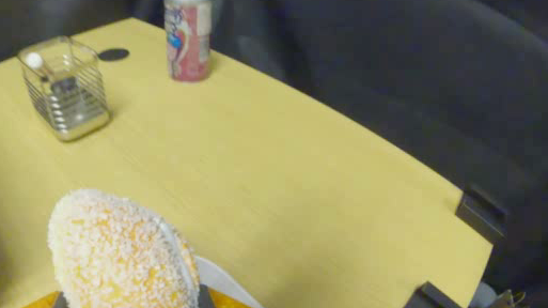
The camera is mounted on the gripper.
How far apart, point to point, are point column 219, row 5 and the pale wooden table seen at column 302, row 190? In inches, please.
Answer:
approx 30 in
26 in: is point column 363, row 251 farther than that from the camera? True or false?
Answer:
False
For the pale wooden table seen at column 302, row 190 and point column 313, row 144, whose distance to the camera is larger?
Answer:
Point column 313, row 144 is the farther one.
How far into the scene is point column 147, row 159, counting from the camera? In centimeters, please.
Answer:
Approximately 35 cm.
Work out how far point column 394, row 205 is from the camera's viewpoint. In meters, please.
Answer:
It's about 0.38 m away.
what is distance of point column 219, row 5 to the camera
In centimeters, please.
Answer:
It's 90 cm away.
